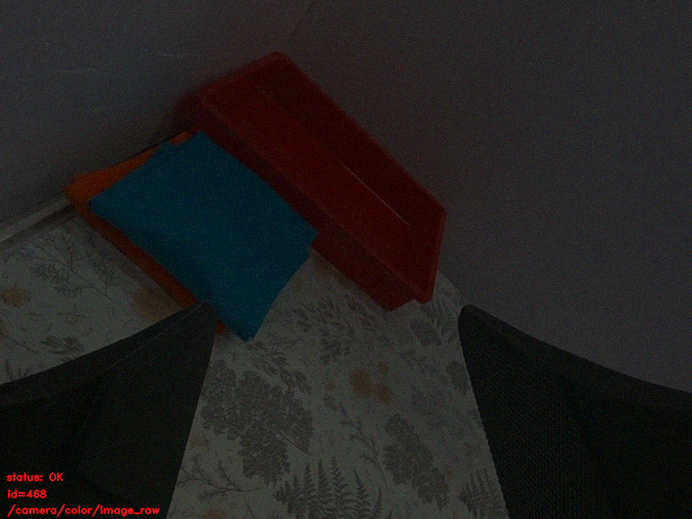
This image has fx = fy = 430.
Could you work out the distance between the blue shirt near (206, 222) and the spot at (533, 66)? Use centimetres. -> ~55.3cm
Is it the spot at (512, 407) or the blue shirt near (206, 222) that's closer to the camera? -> The nearer one is the spot at (512, 407).
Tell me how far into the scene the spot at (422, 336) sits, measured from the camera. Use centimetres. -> I'd estimate 70.6cm.
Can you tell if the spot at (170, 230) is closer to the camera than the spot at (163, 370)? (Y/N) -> N
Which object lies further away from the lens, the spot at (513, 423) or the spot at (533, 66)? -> the spot at (533, 66)
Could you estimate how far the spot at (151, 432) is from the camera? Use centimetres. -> Roughly 10.1cm.
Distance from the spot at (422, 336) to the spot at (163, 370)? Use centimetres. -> About 63.4cm apart.
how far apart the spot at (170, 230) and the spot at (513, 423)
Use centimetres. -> Estimated: 40.0cm.
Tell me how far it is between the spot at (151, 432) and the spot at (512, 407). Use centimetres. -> About 8.8cm, straight-line.
